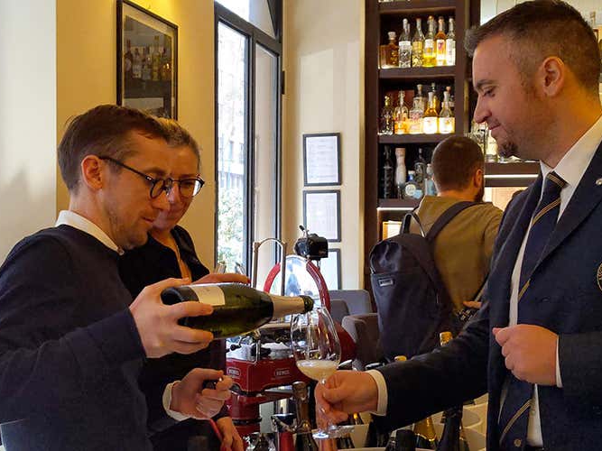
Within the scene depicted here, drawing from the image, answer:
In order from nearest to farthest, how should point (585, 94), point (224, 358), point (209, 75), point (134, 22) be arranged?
point (585, 94) → point (224, 358) → point (134, 22) → point (209, 75)

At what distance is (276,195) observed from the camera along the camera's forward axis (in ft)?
17.9

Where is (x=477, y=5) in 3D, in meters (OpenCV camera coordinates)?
(1.27, -1.58, 5.48)

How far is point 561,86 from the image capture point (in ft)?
4.89

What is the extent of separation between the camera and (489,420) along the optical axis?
4.90 ft

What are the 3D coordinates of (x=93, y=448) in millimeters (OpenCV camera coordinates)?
(-344, 370, 1261)

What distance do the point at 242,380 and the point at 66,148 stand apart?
1034mm

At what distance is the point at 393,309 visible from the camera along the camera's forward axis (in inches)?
117

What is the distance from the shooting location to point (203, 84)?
3.76 meters

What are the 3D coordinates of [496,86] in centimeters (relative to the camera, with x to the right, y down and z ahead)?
(40, -28, 155)

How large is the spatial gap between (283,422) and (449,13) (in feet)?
14.9

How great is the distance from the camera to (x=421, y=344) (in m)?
2.92

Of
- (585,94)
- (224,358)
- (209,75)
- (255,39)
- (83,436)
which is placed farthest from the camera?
(255,39)

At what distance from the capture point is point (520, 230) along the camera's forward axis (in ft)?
4.99

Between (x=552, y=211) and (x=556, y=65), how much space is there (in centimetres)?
30

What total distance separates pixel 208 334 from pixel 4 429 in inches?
20.2

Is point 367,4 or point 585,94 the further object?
point 367,4

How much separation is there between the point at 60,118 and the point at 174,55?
39.2 inches

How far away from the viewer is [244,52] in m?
4.81

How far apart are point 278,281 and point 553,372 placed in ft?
10.2

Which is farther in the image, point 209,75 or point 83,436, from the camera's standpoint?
point 209,75

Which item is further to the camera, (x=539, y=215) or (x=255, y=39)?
(x=255, y=39)

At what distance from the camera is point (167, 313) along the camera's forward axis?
1.04 metres
